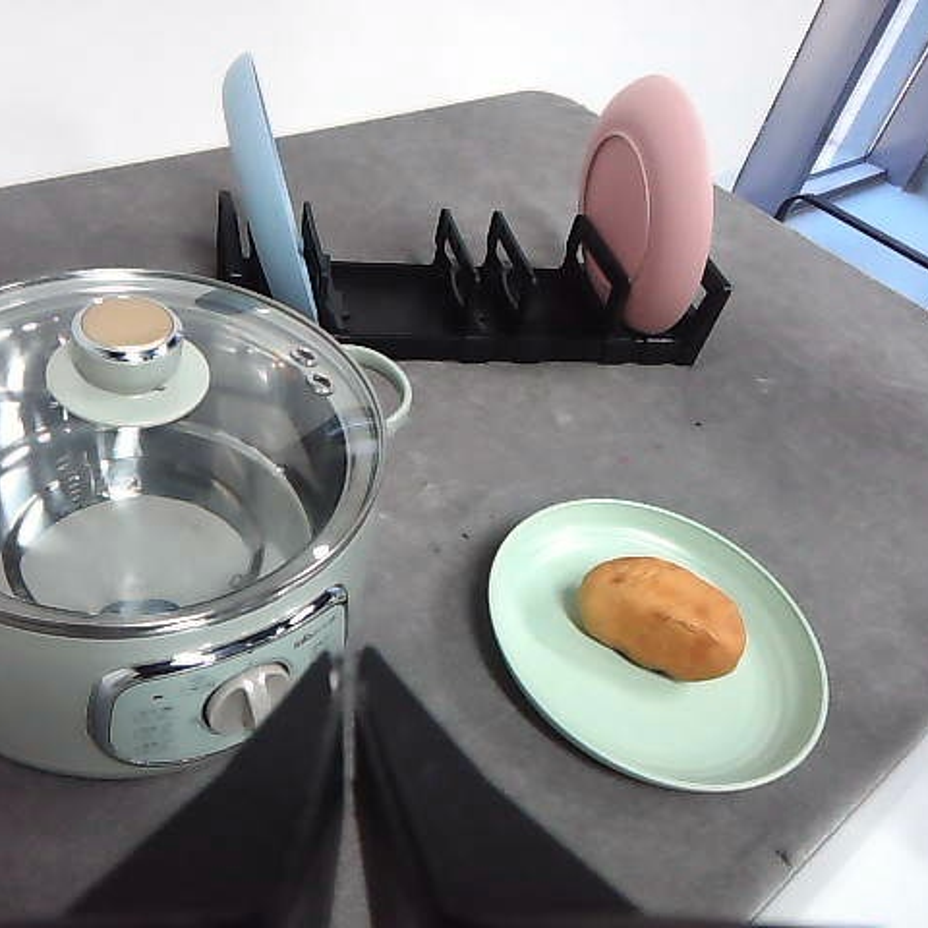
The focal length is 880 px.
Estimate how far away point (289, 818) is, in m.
0.07
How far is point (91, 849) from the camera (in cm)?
41.0
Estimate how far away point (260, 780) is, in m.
0.07
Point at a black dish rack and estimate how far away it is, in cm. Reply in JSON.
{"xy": [490, 319], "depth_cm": 72.9}
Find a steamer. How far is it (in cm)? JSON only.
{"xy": [6, 637], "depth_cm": 34.1}
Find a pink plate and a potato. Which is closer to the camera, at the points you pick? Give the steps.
Pink plate: pixel (650, 203), depth ~ 64.8 cm
Potato: pixel (662, 615), depth ~ 50.0 cm
Depths: 50.0 < 64.8
Closer to the camera: potato
